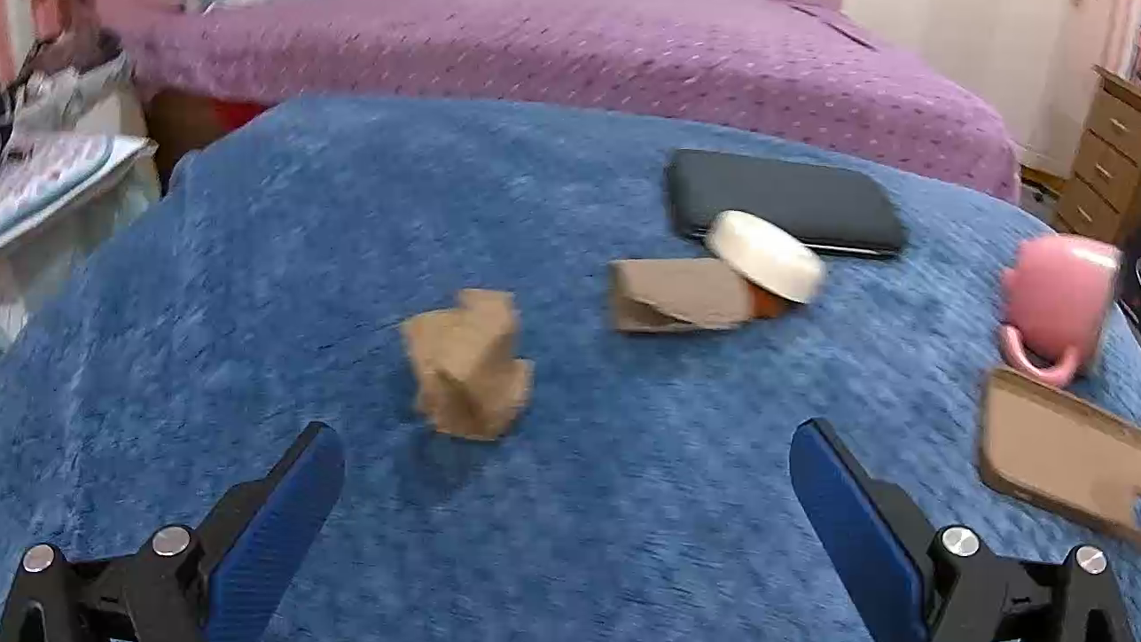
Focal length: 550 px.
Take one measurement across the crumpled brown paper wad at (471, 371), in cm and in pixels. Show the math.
True span ≈ 5.0 cm
Edges: (457, 298), (485, 441)
Span in pixels = √((485 - 457)² + (441 - 298)²) = 146 px
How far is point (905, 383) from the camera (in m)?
0.215
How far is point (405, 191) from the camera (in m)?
0.314
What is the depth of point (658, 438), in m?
0.191
